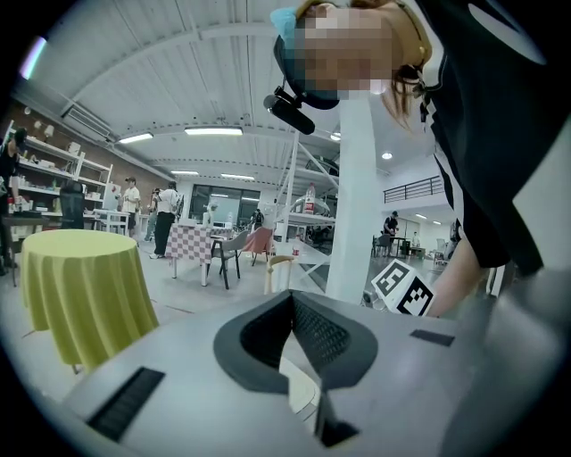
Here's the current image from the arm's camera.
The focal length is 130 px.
| depth to pixel <339, 120> | 1.98 meters |
| camera-nearest of pixel <256, 170> and pixel <183, 238> | pixel <183, 238> |
| farther from camera (pixel <265, 208> vs pixel <337, 112>) | pixel <265, 208> |
| est. distance pixel <219, 215> to pixel <337, 112> | 4.71 meters |
| direct distance pixel <381, 123>–pixel <265, 208> | 5.47 meters |
| pixel <381, 123> range from camera | 3.71 meters |
